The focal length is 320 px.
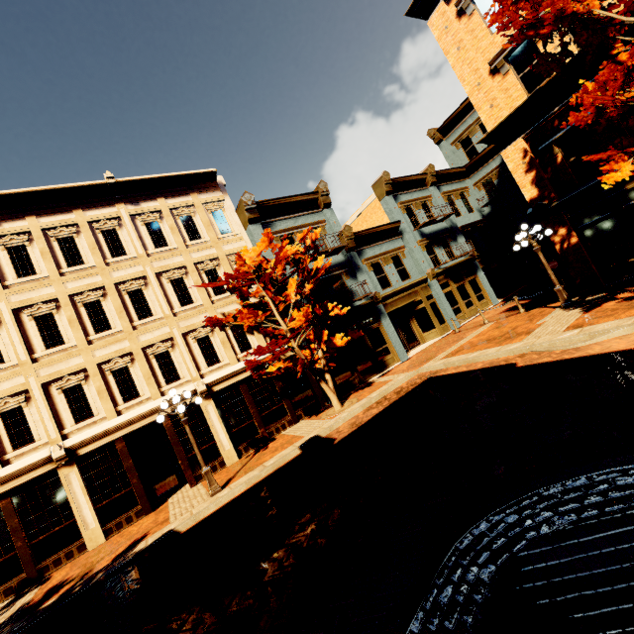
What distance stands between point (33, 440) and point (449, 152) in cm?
3229

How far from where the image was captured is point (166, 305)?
13984 millimetres

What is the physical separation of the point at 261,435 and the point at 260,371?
11.6 ft

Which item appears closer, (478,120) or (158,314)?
(158,314)

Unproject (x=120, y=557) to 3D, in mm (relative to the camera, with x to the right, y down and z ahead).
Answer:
(-5423, 6625, 8742)

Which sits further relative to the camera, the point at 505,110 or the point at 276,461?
the point at 505,110

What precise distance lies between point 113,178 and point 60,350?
301 inches

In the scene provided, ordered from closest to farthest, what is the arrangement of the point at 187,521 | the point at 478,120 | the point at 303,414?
the point at 187,521 → the point at 303,414 → the point at 478,120

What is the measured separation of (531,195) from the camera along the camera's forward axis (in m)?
13.6

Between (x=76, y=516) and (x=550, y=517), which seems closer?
(x=550, y=517)

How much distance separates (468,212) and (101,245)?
25.1 metres

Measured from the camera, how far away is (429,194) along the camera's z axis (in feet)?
78.9

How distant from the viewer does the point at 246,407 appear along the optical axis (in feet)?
47.0

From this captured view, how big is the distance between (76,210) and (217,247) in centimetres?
586

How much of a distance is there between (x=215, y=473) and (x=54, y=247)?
11328mm

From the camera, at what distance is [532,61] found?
12.4 m

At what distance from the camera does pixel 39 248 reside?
12.6m

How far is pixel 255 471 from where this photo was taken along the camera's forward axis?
35.1 feet

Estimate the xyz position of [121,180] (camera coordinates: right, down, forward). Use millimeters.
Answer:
(-8713, -6066, 14117)

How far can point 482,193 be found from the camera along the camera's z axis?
26.2 meters

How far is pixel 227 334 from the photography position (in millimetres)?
14953

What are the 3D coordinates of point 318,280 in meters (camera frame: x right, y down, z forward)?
(0.07, -1.75, 15.33)

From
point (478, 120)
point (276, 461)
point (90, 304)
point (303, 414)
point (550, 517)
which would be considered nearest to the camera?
point (550, 517)
